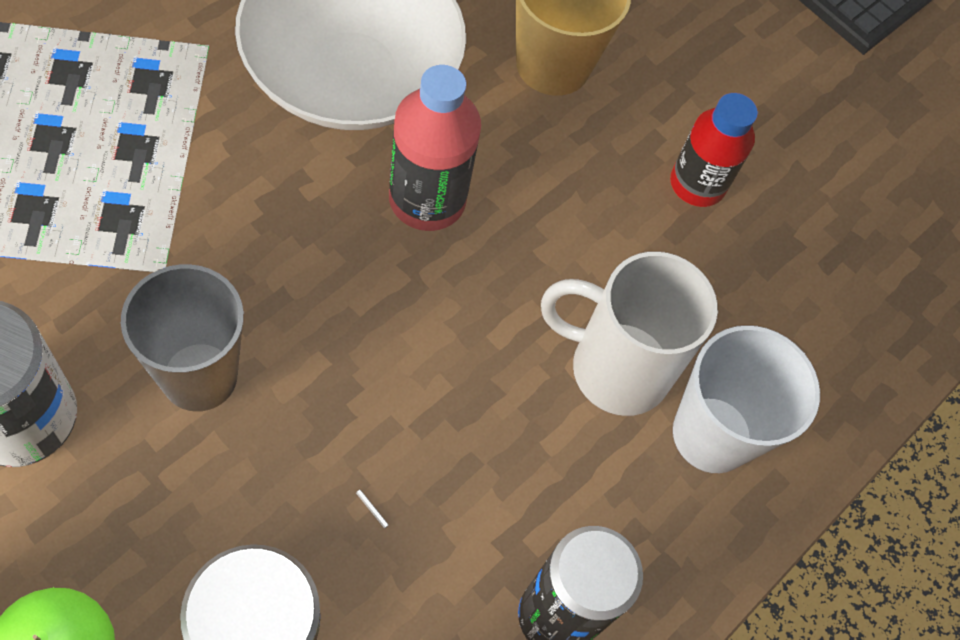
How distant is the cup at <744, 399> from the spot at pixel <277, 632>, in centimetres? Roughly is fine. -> 36 cm.
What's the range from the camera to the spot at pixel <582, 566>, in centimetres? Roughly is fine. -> 63 cm.
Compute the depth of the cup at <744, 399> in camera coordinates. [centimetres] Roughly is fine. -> 81 cm.
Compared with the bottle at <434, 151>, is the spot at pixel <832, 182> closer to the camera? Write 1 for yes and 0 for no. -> 0
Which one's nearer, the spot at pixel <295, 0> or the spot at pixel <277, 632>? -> The spot at pixel <277, 632>.
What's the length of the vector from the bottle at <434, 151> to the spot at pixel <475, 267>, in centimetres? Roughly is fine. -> 12 cm.
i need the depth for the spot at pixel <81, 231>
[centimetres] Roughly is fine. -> 83 cm.
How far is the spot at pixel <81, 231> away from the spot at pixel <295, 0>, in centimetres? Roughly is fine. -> 26 cm.
